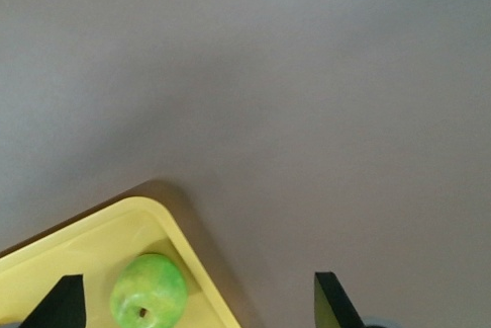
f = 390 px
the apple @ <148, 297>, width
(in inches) The apple @ <148, 297>: about 3.2 inches.
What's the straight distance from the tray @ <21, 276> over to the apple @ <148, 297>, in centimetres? I'd say 17.7 centimetres.
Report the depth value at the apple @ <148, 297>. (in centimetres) 39.1 centimetres from the camera.
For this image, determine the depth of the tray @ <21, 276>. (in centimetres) Depth: 45.9 centimetres.
